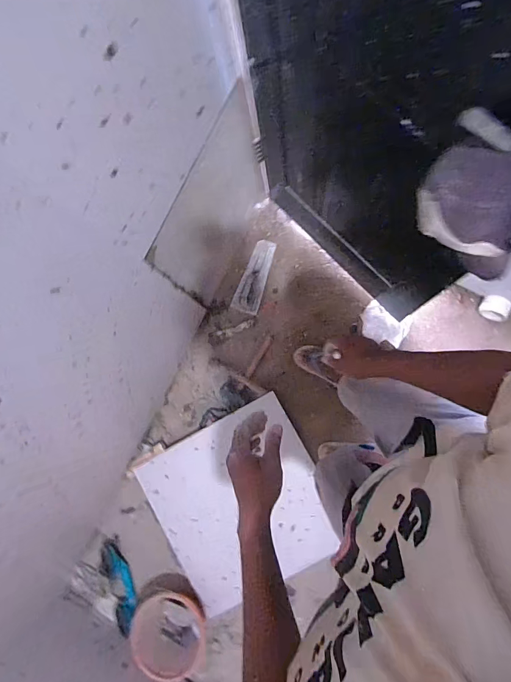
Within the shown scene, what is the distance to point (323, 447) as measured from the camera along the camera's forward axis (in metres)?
1.382

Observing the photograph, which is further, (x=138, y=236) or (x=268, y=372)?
(x=268, y=372)

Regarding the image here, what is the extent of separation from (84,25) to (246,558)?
2.415 ft

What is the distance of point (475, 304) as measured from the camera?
56.06 inches

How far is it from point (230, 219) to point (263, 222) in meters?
0.227

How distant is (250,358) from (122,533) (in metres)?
0.875

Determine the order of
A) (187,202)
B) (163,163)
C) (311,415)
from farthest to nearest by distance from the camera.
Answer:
(311,415) → (187,202) → (163,163)

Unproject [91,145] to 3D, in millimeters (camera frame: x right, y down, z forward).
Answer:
(-264, -316, 614)

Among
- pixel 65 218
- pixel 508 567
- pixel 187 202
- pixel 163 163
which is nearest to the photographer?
pixel 508 567

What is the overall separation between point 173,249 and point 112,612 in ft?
4.593

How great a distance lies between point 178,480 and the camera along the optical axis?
1.430 metres

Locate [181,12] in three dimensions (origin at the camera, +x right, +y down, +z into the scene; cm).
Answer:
(-13.1, -58.0, 67.1)

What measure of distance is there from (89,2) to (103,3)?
0.027 metres

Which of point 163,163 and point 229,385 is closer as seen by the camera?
point 163,163

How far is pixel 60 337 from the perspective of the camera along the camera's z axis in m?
0.753

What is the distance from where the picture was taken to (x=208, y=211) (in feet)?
4.134

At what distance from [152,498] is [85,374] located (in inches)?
29.77

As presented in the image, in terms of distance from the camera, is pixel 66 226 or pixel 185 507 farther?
pixel 185 507

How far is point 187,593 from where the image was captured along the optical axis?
4.534ft

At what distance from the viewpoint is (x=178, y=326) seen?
1.340 m

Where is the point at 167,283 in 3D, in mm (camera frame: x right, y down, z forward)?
(-255, -168, 1106)

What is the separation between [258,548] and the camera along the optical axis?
49.0 centimetres

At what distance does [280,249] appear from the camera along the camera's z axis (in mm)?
1562
